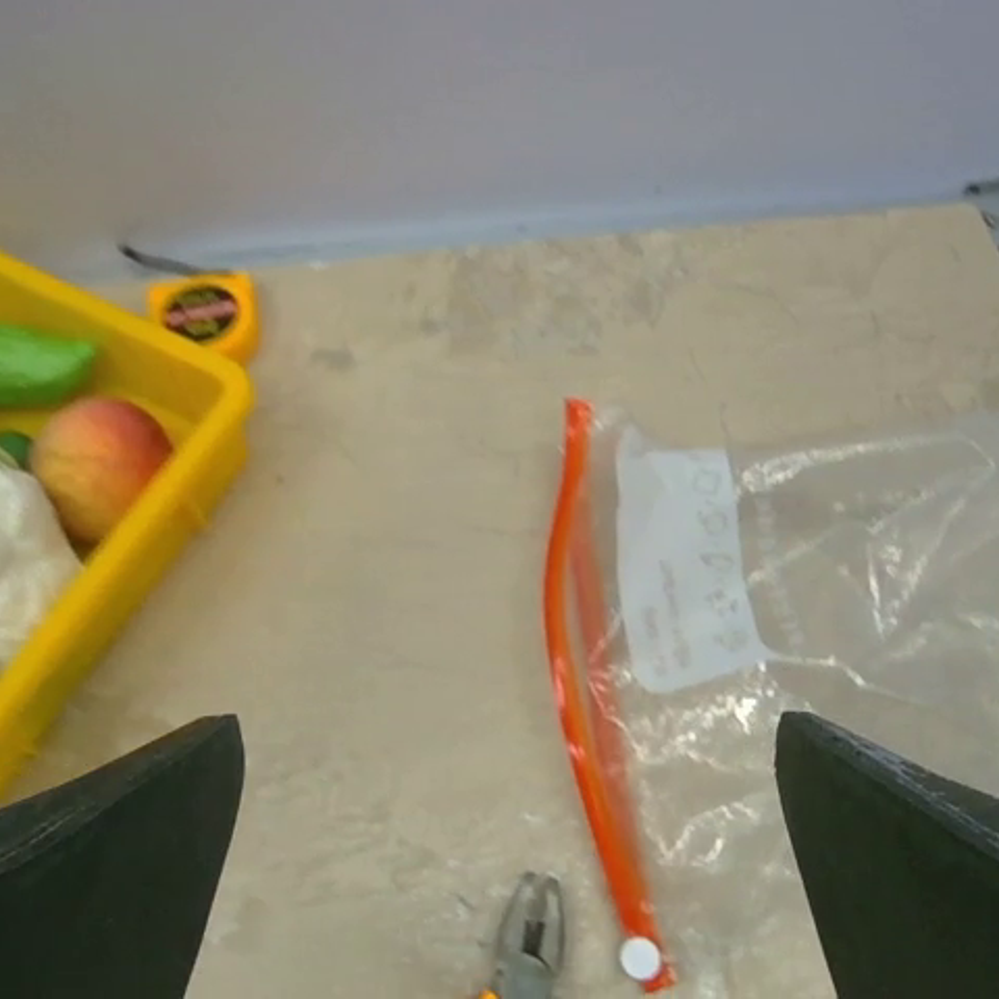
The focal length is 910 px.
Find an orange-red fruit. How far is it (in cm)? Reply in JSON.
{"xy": [103, 448], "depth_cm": 39.7}
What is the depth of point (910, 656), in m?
0.428
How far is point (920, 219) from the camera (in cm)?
55.2
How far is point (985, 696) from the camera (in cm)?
42.0
